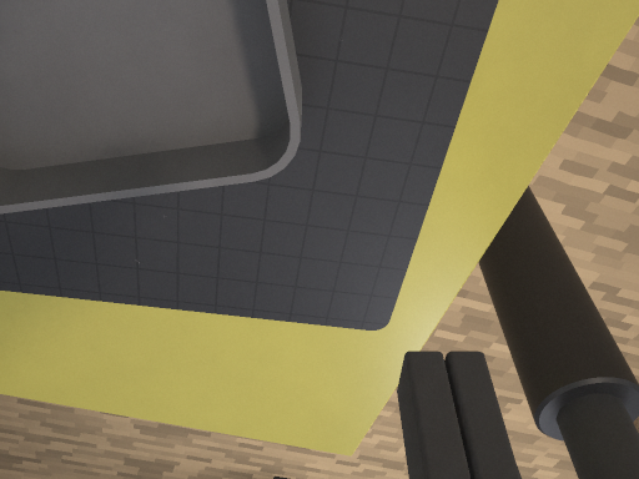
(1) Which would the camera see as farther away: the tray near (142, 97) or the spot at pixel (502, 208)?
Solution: the spot at pixel (502, 208)
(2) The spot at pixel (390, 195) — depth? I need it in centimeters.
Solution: 35.8 cm
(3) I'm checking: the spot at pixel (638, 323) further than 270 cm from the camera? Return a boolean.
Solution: false
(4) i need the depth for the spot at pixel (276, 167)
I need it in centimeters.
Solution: 29.5 cm
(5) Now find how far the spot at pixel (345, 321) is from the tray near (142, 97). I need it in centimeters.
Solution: 21.8 cm
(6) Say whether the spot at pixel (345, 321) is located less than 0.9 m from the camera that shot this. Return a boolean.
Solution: true
